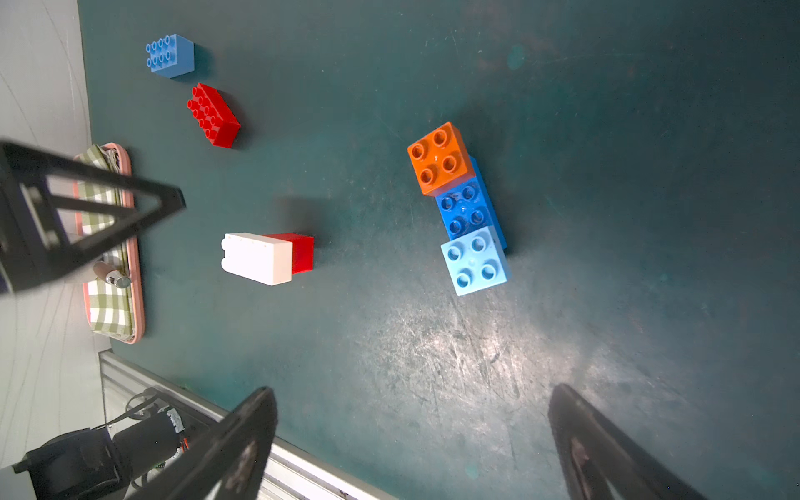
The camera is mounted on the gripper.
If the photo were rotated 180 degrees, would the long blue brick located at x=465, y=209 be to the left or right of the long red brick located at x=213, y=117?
Left
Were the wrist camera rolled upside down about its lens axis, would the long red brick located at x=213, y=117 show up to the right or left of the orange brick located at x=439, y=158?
Right
